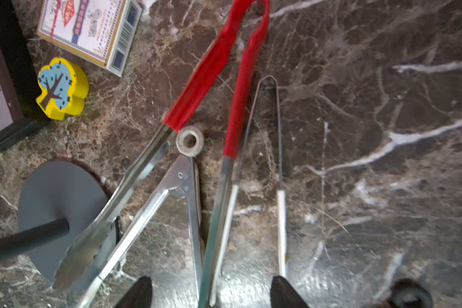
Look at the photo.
Distance from the claw tips to the yellow toy at pixel <62, 79> is estimated at 22 centimeters.
